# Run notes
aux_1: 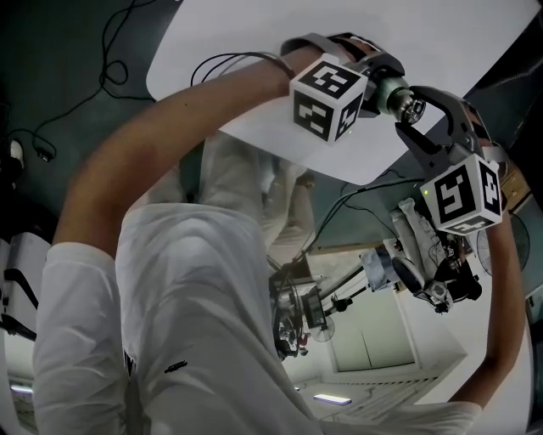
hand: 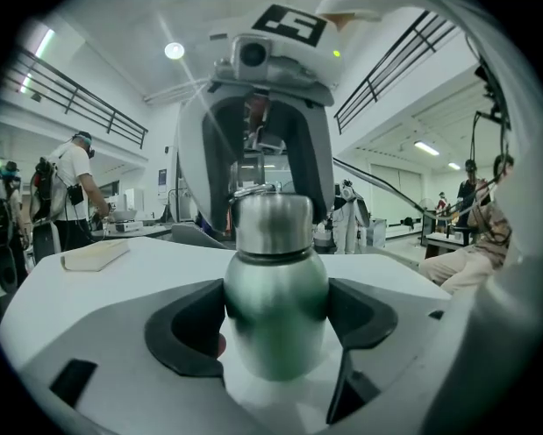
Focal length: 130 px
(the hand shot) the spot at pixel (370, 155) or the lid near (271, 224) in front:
The lid near (271, 224).
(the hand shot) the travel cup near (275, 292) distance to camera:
64mm.
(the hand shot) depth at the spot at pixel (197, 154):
70mm.
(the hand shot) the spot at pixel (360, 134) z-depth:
2399mm.
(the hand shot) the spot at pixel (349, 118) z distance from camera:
2534mm.
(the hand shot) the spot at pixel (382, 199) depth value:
2971mm.
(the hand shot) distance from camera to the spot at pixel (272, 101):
80mm.
